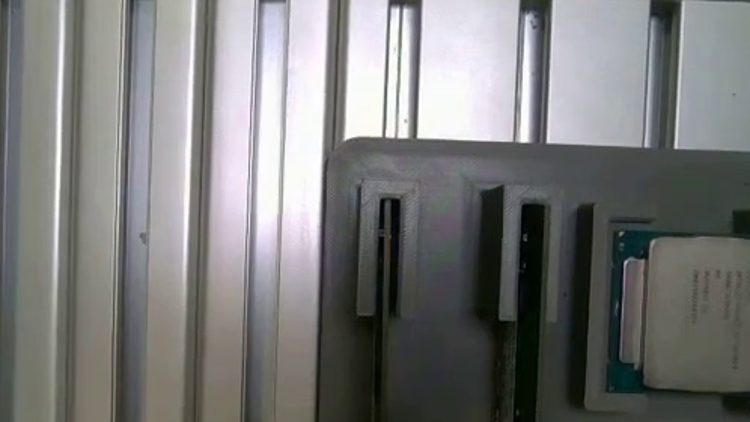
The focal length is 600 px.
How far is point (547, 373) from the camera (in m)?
0.172
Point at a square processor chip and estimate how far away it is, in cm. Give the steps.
Position in the image: (704, 306)
Endpoints: (702, 390), (707, 237)
Size in the image = √((707 - 702)² + (390 - 237)²) = 153 px
Real size ≈ 4.2 cm
Distance from the camera = focal length × real size / size in the image = 600 × 4.2 / 153 = 16.5 cm
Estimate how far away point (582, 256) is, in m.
0.169
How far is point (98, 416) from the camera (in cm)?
17.7
